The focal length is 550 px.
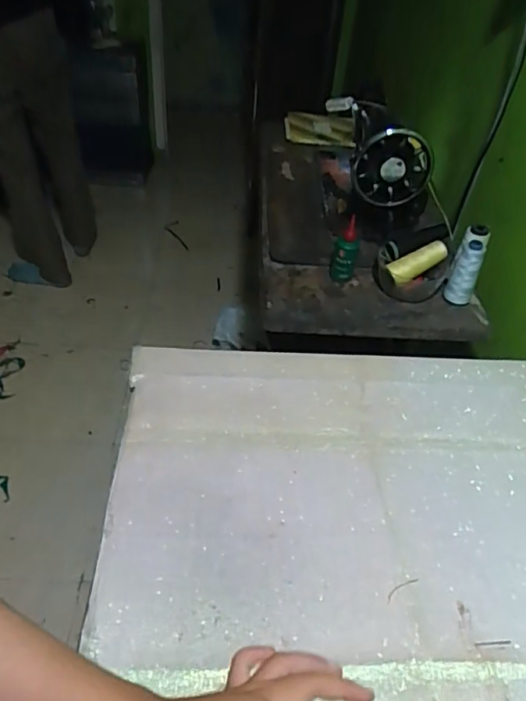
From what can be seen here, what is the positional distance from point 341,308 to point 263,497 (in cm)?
40.2

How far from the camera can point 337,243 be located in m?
0.96

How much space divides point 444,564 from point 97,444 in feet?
3.84

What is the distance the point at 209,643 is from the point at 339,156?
1.05 metres

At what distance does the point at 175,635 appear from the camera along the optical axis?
522 millimetres

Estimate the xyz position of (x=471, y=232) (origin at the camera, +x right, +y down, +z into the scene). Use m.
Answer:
(0.338, -0.191, 0.884)

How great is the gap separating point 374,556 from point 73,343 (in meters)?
1.50

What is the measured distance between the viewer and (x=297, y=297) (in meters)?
0.95

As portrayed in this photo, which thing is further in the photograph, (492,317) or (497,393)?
(492,317)

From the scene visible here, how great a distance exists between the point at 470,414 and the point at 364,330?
0.23 metres

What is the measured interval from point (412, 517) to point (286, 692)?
0.33 m

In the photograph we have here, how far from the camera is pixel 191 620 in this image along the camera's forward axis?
1.759ft

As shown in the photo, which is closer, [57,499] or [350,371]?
[350,371]

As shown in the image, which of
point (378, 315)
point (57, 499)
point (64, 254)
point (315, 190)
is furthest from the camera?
point (64, 254)

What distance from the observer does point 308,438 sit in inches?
28.16

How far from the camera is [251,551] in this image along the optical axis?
0.59 metres

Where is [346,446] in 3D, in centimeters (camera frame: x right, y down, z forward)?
(10.9, 12.4, 71.1)

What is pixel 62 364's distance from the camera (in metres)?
1.80

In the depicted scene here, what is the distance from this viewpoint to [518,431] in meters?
0.73

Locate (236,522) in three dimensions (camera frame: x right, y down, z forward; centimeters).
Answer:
(-2.9, 19.4, 61.6)

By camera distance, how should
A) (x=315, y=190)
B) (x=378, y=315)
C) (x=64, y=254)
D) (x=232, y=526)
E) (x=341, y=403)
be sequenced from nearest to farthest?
(x=232, y=526)
(x=341, y=403)
(x=378, y=315)
(x=315, y=190)
(x=64, y=254)

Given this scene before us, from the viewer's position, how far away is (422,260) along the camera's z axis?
0.92m

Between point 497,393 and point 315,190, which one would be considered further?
point 315,190
